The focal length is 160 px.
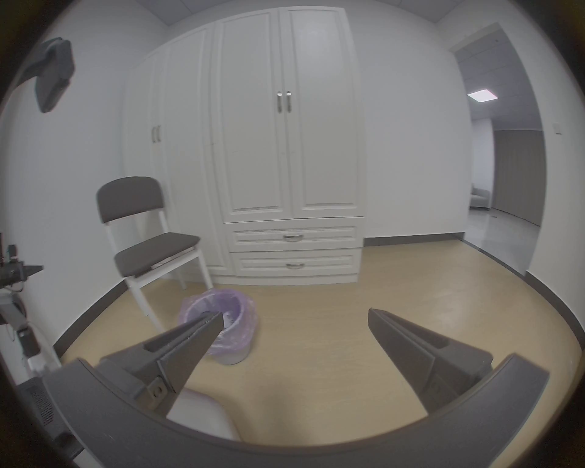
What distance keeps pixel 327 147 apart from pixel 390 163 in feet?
2.840

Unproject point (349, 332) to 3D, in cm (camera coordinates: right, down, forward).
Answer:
(26.6, 45.7, 63.6)

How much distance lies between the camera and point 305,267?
94.5cm

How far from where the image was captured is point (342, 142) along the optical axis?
0.694 meters

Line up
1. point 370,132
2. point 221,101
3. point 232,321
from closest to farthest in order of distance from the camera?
point 232,321 < point 221,101 < point 370,132

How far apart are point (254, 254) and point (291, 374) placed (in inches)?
25.72

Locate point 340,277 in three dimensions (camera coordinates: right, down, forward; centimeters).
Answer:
(30.3, 27.1, 95.7)

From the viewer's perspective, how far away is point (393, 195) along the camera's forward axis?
4.237 ft

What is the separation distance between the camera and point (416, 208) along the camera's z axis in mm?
1308

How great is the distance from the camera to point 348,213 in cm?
81.6

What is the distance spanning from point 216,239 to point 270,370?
0.751 metres

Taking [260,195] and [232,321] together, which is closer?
[232,321]

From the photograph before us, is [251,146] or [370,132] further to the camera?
[370,132]

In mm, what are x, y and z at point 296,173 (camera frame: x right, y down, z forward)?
(23, -305, 761)

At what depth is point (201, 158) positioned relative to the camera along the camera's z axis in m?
0.742

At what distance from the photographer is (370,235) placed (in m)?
1.449

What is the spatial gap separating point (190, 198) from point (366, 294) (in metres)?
1.196

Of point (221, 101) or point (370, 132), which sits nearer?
point (221, 101)

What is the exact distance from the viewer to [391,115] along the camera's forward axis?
1033 millimetres

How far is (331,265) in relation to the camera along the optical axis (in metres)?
0.929

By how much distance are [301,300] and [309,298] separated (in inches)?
2.11

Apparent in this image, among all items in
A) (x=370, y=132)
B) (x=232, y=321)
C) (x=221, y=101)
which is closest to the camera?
(x=232, y=321)

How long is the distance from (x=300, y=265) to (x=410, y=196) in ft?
4.136
